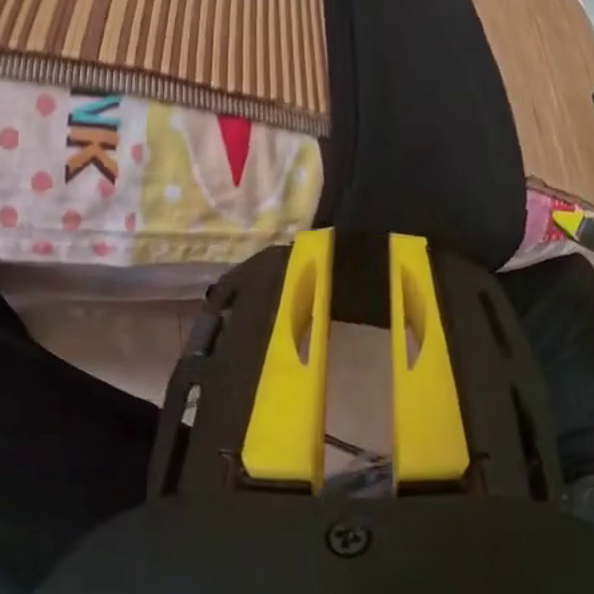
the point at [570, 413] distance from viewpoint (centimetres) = 43
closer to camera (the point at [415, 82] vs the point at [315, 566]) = point at [315, 566]
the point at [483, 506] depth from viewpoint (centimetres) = 5
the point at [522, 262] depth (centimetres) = 51
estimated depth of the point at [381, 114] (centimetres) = 26
